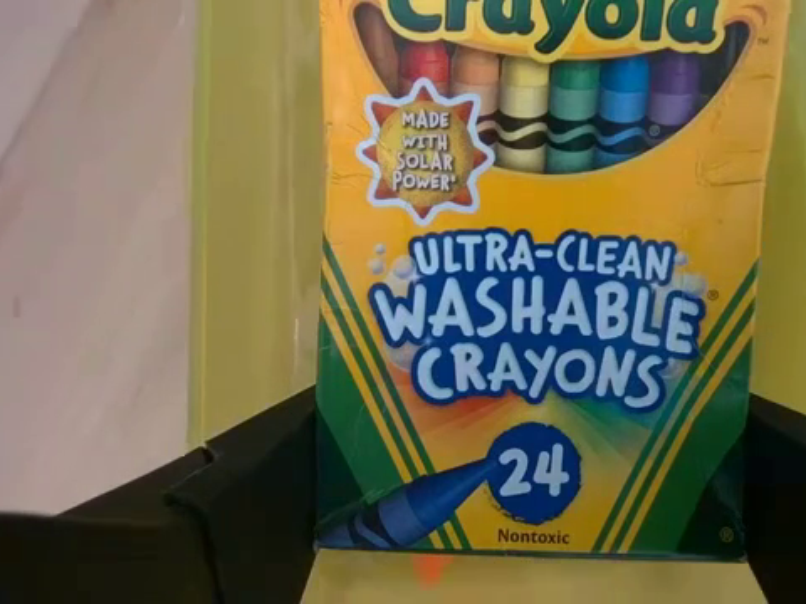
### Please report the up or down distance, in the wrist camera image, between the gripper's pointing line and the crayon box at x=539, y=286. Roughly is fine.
3 centimetres up.

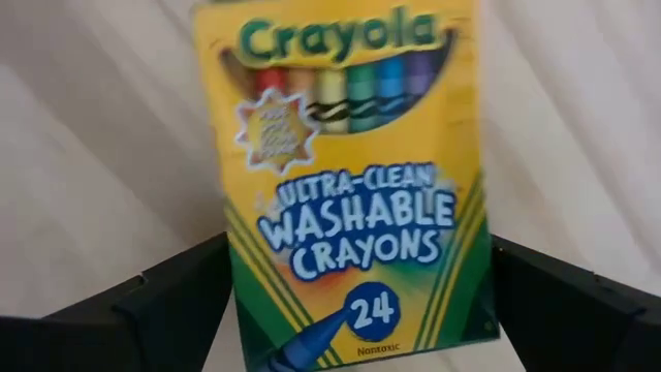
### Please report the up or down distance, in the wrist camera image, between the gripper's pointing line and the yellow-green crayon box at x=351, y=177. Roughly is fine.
3 centimetres up.

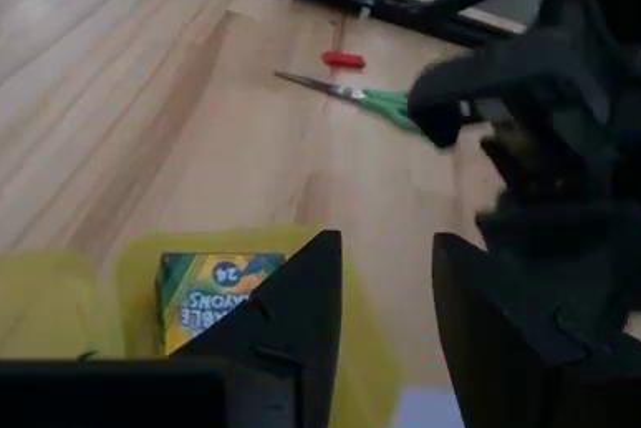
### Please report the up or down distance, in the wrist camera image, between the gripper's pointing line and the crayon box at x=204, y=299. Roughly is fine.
11 centimetres down.

